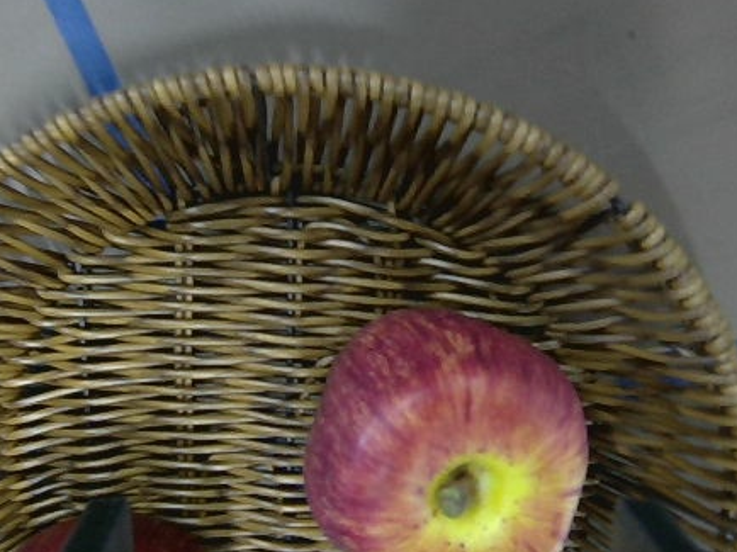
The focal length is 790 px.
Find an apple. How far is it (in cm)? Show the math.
Location: (445, 454)
Edges: (316, 416), (573, 510)
Size in the image = √((573 - 316)² + (510 - 416)²) = 274 px
Physical size ≈ 6.2 cm
Distance = focal length × physical size / size in the image = 790 × 6.2 / 274 = 17.9 cm
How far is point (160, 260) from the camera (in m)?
0.23
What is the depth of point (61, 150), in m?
0.19
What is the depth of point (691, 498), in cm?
21.9
